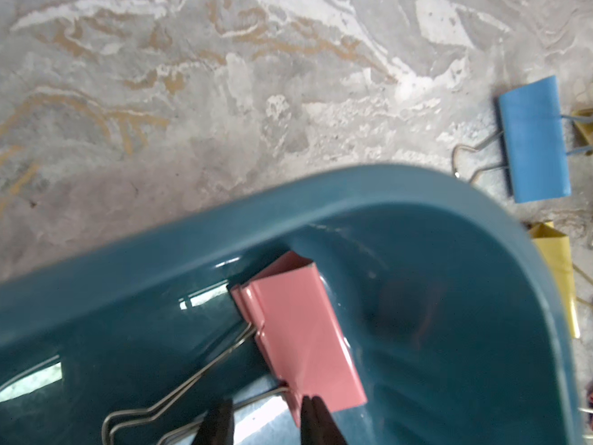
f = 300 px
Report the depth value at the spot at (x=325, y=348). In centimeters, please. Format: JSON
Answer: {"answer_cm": 9}
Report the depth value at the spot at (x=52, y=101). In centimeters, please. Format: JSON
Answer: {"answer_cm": 8}
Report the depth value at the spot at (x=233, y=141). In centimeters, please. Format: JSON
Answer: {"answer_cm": 10}
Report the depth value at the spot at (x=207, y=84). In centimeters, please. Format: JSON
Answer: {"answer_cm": 9}
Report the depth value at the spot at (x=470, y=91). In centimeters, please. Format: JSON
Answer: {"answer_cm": 15}
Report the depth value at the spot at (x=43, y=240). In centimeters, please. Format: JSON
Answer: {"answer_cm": 8}
